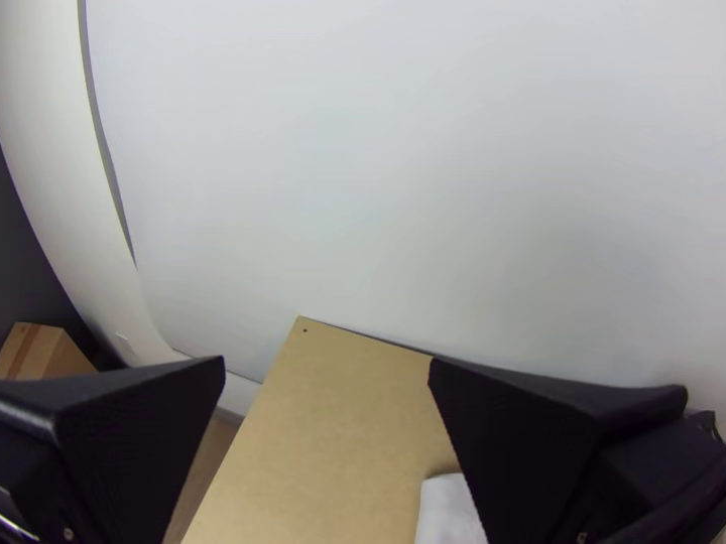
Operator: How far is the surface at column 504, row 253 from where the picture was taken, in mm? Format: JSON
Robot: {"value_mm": 442}
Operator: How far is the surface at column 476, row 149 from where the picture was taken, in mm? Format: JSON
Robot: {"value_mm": 361}
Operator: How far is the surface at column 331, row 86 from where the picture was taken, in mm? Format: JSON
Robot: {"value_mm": 348}
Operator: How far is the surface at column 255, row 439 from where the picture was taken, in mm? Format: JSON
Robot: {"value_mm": 442}
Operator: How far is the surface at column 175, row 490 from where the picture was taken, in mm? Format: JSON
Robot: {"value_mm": 63}
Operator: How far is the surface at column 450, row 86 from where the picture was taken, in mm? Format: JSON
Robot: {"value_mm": 321}
